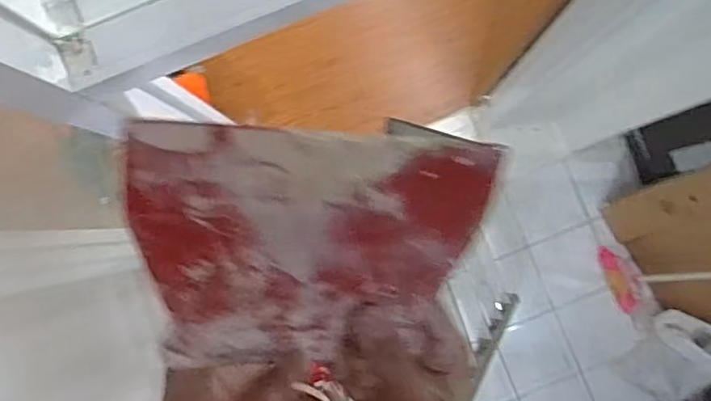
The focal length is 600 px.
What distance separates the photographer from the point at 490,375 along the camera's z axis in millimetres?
2542

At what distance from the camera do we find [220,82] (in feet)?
8.247

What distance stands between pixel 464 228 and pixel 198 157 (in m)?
0.137

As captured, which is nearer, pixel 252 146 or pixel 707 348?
pixel 252 146

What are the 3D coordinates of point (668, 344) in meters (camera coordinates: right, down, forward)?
(1.261, 0.578, 2.409)

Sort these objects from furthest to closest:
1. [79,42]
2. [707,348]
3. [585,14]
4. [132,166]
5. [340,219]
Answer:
[707,348] → [585,14] → [79,42] → [340,219] → [132,166]

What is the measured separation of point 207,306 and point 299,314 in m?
0.046

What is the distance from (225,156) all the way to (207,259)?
0.051 metres

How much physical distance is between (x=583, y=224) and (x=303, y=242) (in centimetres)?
248.0

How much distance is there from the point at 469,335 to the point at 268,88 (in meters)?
1.359

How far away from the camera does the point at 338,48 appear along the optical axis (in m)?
2.672

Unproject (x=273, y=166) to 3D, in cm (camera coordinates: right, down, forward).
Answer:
(-3.6, -1.5, 26.0)

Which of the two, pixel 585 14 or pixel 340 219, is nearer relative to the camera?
pixel 340 219

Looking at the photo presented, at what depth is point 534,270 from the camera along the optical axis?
2.564m

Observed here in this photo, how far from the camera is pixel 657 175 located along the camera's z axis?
247.0 cm

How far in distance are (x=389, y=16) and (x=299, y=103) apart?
57.5 cm

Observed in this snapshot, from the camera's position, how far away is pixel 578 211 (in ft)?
8.367

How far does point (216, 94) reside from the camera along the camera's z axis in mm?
2533

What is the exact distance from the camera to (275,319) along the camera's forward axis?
0.299m

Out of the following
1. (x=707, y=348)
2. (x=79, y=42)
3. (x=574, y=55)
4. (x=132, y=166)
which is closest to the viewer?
(x=132, y=166)

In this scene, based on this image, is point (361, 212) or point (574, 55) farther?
point (574, 55)

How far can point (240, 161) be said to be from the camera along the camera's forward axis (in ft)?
0.842

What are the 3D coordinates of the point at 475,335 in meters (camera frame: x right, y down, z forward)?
(0.359, 0.404, 1.786)
